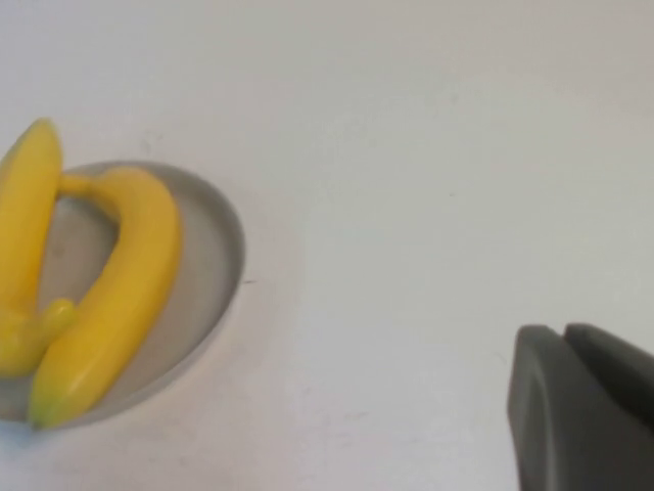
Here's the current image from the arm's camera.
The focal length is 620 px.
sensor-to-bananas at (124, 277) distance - 0.329 m
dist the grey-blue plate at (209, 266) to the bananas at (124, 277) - 0.061 m
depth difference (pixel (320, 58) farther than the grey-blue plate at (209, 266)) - 0.149 m
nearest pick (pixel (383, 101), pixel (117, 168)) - pixel (117, 168)
